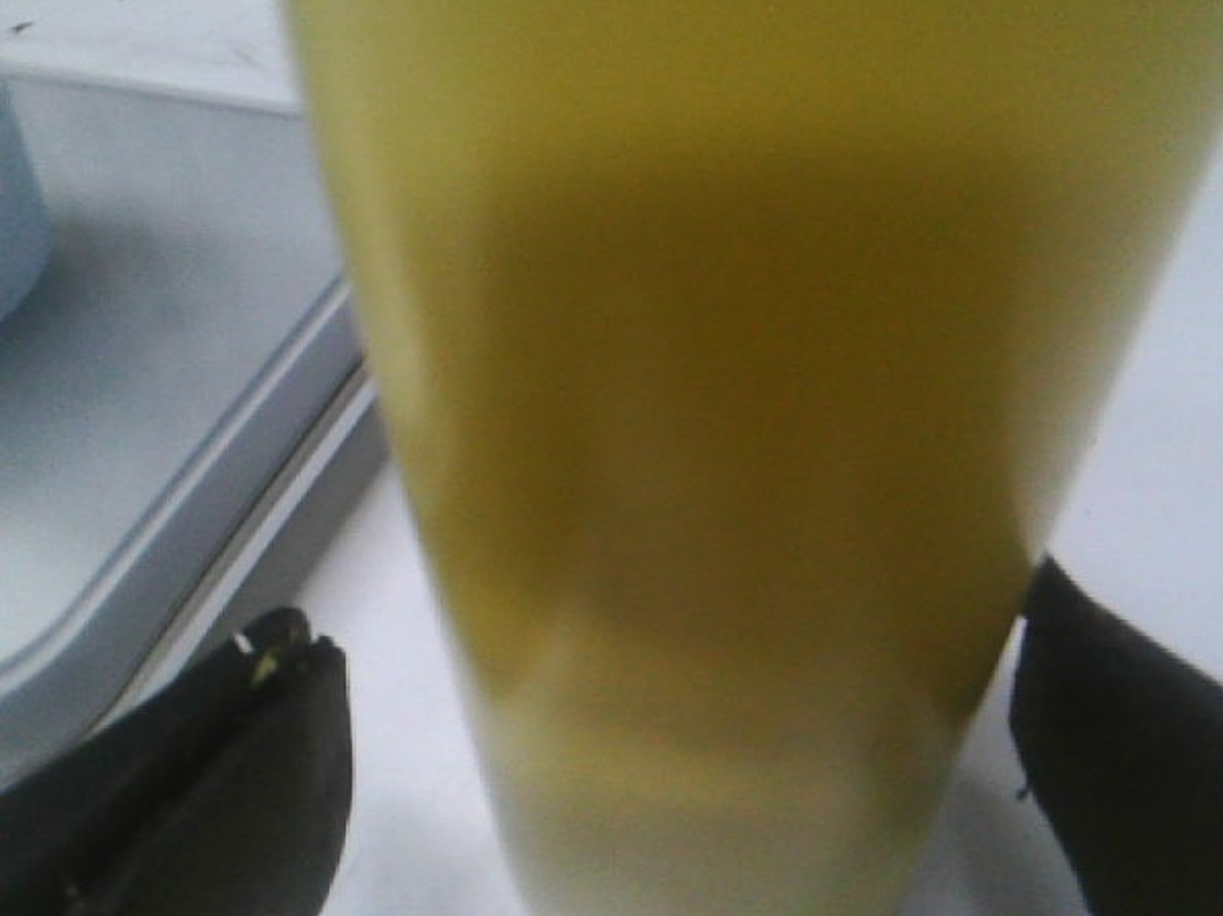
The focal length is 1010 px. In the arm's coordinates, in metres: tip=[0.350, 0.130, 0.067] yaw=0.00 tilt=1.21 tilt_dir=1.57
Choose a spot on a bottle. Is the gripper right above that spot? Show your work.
Bottle: at (723, 340)
Going straight down, the gripper lands at: (683, 886)
Offset right in the image ≈ 0.003 m
Offset up in the image ≈ -0.015 m (as if seen from straight overhead; perspective puts the point's pixel above the landing spot)
Image right, in the arm's axes = (cos(yaw), sin(yaw)) = (cos(0.00), sin(0.00)) = (1.000, 0.000)
Image up, in the arm's axes = (-sin(yaw), cos(yaw)) = (0.000, 1.000)
Move = offset right · image right + offset up · image up = 0.003 · (1.000, 0.000) + (-0.015) · (0.000, 1.000) = (0.003, -0.015) m
Goal = tip + move = (0.350, 0.130) + (0.003, -0.015) = (0.353, 0.115) m
Length of the move = √(0.003² + (-0.015)²) = 0.015 m
Lined up (within 0.02 m)? 0.015 < 0.02, so yes
